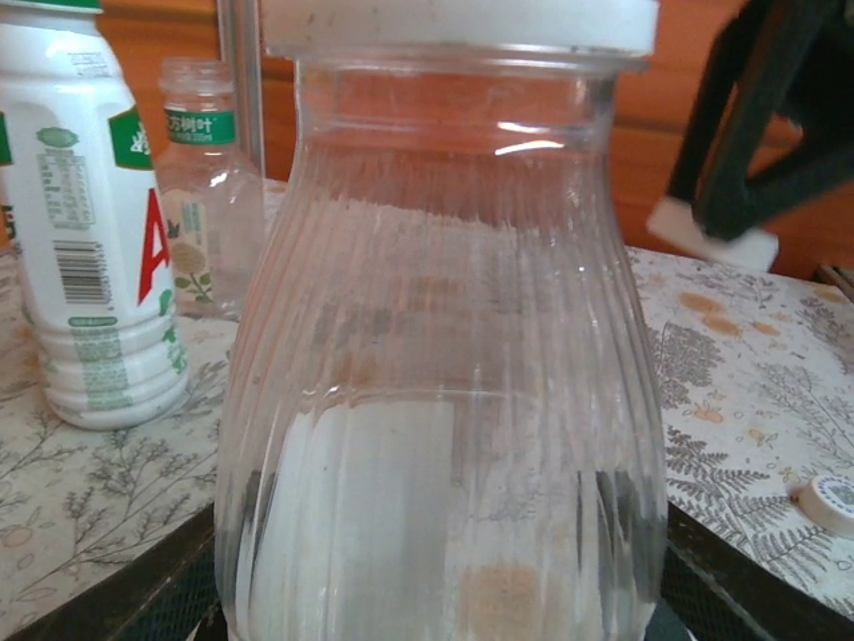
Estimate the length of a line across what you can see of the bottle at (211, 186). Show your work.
True size ≈ 16.5 cm
Endpoints: (191, 59), (232, 319)
Apparent size = √((232 - 191)² + (319 - 59)²) = 263 px
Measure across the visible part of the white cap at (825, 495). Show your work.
True size ≈ 2.5 cm
Endpoints: (825, 476), (825, 528)
Apparent size = 528 - 476 = 52 px
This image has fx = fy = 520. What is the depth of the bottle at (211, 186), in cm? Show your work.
Distance = focal length × true size / apparent size = 520 × 16.5 / 263 = 32.6 cm
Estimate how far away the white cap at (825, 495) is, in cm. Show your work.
Distance = focal length × true size / apparent size = 520 × 2.5 / 52 = 25.0 cm
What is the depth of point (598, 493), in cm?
6.5
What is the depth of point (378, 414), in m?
0.066
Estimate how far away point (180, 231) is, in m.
0.326
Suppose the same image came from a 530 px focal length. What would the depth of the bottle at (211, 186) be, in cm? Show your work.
Distance = focal length × true size / apparent size = 530 × 16.5 / 263 = 33.3 cm
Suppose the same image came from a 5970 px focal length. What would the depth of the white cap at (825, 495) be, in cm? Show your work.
Distance = focal length × true size / apparent size = 5970 × 2.5 / 52 = 287.0 cm
